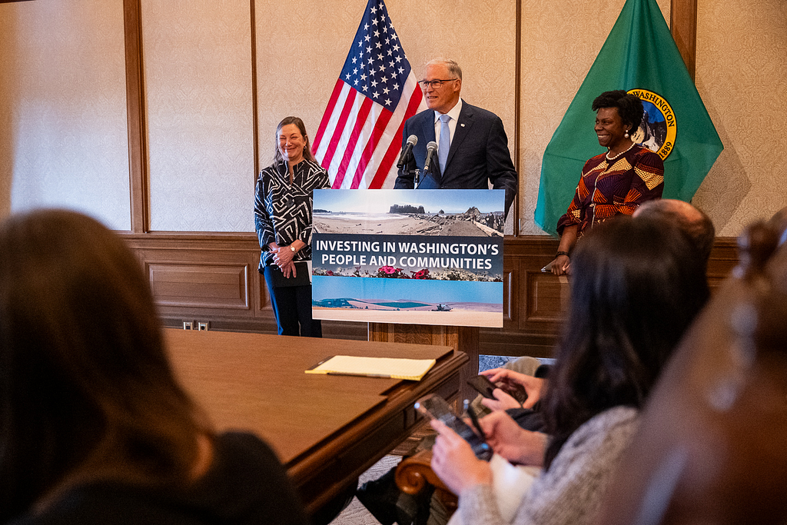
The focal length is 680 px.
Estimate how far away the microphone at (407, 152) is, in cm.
336.7
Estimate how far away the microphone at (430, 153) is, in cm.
337.8
